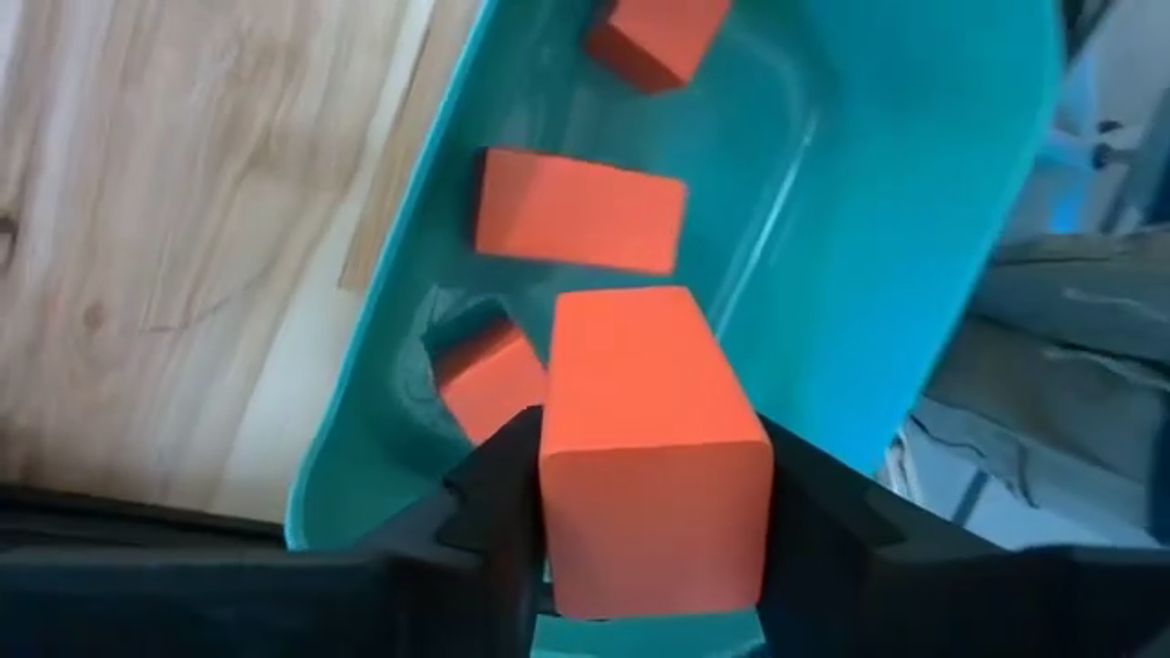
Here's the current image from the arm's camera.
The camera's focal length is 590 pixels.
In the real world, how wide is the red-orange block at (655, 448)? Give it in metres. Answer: 0.029 meters
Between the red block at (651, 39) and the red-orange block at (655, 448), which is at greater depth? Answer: the red block
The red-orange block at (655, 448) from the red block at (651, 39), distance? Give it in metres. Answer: 0.135 meters
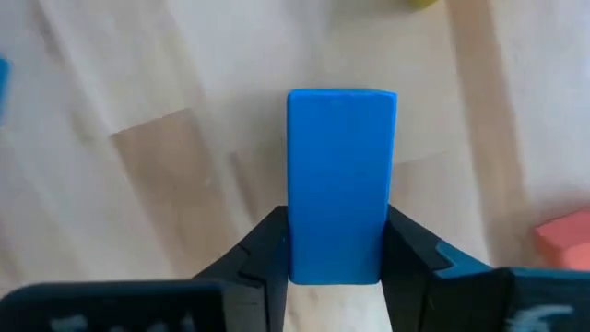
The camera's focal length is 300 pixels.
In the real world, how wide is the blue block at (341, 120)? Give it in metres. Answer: 0.029 meters
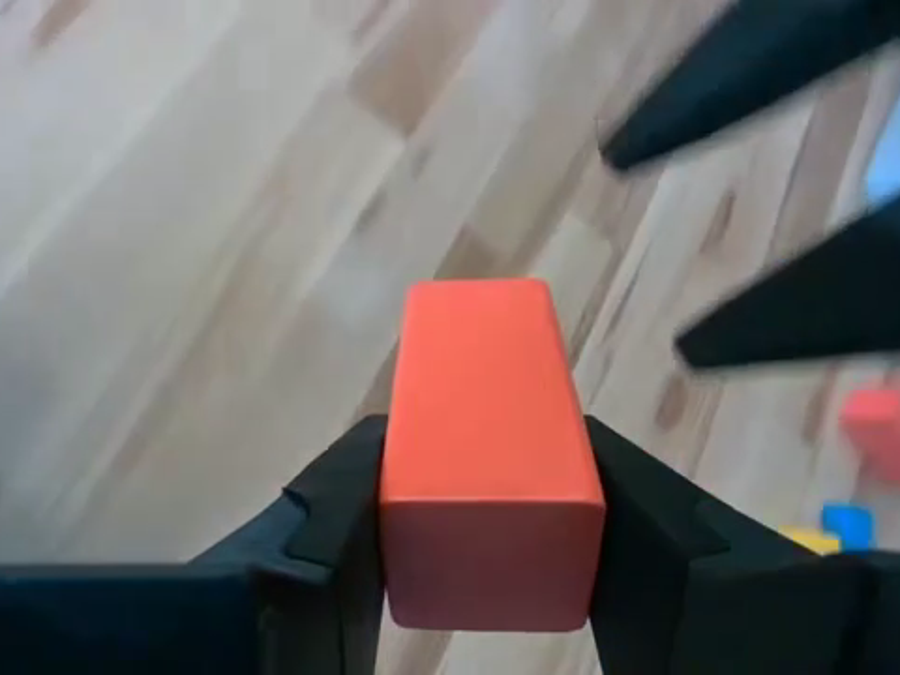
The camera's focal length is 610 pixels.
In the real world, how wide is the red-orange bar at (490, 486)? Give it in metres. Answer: 0.028 meters
